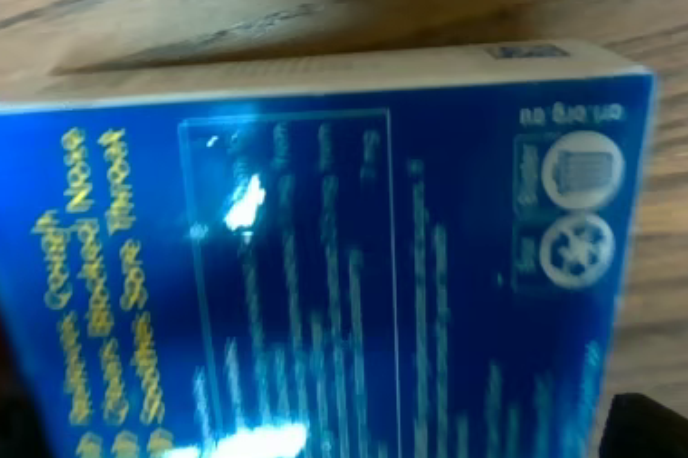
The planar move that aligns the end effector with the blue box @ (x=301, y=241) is 0.1 in to the left and 1.5 in up.
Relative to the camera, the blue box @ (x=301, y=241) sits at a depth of 2.7 in.
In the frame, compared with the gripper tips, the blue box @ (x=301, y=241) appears higher.
